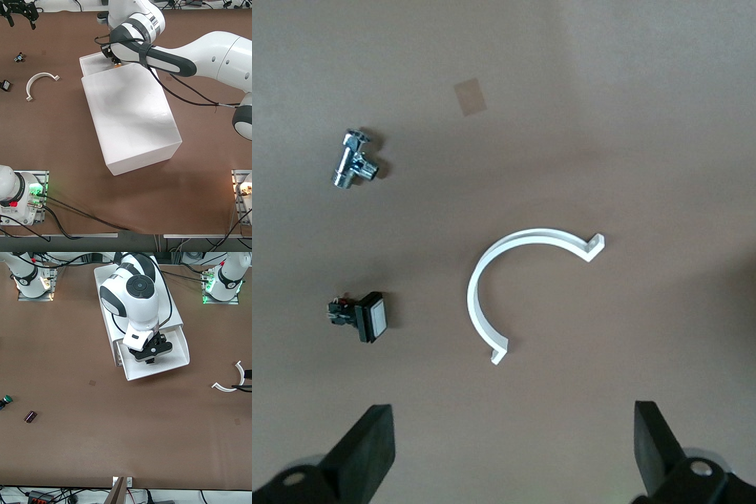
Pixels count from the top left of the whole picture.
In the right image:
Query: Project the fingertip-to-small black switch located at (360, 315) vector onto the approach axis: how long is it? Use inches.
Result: For the fingertips to be even with the small black switch located at (360, 315), the arm must advance 10.9 inches.
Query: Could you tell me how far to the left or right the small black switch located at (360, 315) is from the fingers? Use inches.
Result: The left/right displacement of the small black switch located at (360, 315) relative to the tool tip is 7.4 inches to the left.
